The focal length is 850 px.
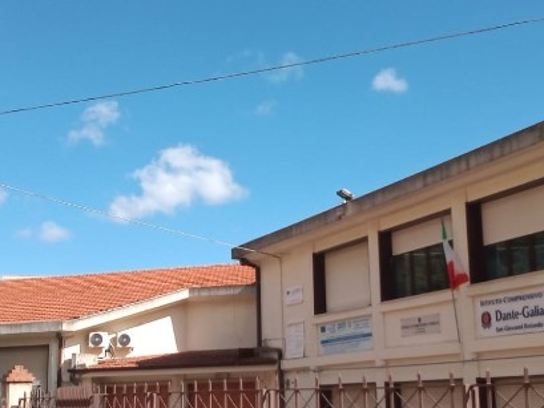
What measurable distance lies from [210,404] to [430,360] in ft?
24.2

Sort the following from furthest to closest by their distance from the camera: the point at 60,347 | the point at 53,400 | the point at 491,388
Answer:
1. the point at 60,347
2. the point at 53,400
3. the point at 491,388

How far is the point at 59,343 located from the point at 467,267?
457 inches

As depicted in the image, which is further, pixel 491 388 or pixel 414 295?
pixel 414 295

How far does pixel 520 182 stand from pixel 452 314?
238cm

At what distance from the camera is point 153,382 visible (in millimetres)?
19245

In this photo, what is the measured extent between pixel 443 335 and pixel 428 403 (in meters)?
1.09

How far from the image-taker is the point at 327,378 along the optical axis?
16369 mm

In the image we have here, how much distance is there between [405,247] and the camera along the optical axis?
14.9 metres

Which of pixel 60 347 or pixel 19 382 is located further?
pixel 60 347

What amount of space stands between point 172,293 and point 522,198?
36.1 ft

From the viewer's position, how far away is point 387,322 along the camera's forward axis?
1495 centimetres

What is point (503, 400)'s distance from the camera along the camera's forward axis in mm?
12115

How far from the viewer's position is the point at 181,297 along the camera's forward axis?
21.5 meters

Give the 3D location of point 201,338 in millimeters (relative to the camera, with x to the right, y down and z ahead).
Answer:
(-1806, 3448, 21744)

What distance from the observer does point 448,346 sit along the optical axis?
13.3 meters

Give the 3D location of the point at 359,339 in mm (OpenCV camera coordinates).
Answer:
(1609, 2492, 15604)

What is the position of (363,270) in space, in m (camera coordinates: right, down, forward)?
(1.71, 1.25, 15.94)

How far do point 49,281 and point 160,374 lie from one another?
930cm

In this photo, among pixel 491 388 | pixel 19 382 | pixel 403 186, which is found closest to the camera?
pixel 491 388

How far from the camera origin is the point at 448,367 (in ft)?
43.0

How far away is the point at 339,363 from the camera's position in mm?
16060

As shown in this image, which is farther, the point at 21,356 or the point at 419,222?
the point at 21,356
